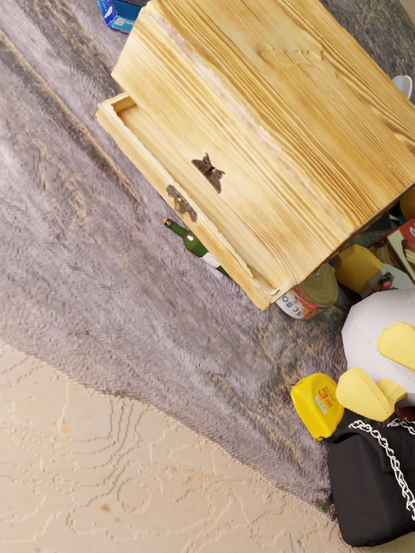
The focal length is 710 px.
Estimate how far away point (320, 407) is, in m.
0.756
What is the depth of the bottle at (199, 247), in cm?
75.2
